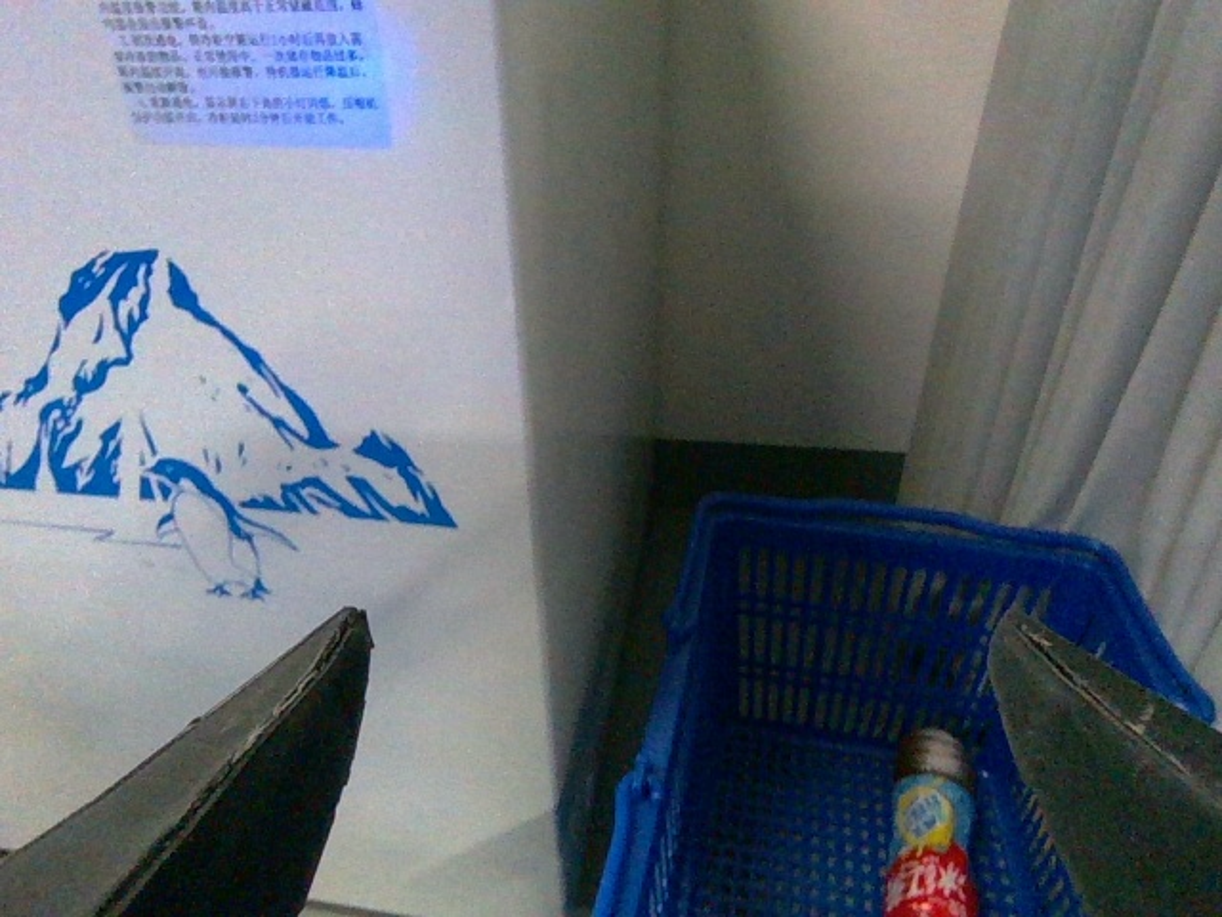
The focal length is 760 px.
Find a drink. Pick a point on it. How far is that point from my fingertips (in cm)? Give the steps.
Where the fingertips would meet: pixel (671, 638), depth ~ 10.0 cm
Drink: pixel (928, 822), depth ~ 58.7 cm
Forward = object depth - fingertip depth = 58.7 - 10.0 = 48.7 cm
Right of the fingertips ~ 23.9 cm
Down from the fingertips ~ 25.4 cm
Straight-line distance = sqrt(forward**2 + right**2 + down**2) = sqrt(48.7**2 + 23.9**2 + 25.4**2) = 59.9 cm
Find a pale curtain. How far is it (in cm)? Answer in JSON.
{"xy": [1108, 289], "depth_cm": 48.0}
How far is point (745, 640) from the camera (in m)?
0.69
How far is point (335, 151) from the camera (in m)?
0.25
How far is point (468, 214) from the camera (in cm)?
25.9
